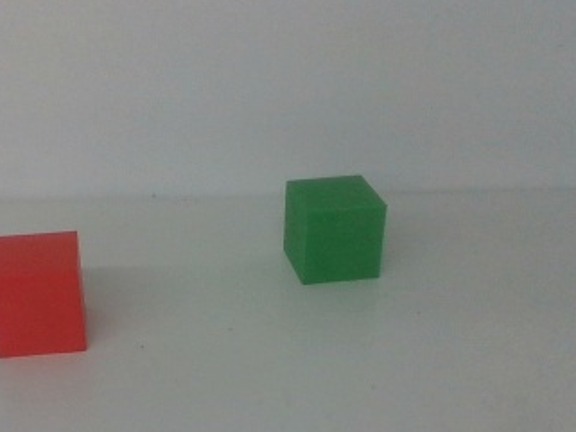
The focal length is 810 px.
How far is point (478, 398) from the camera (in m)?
0.412
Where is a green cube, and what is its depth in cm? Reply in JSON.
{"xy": [332, 205], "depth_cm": 50.0}
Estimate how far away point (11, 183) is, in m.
0.630
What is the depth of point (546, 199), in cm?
62.5
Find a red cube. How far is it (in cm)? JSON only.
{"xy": [31, 271], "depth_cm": 43.2}
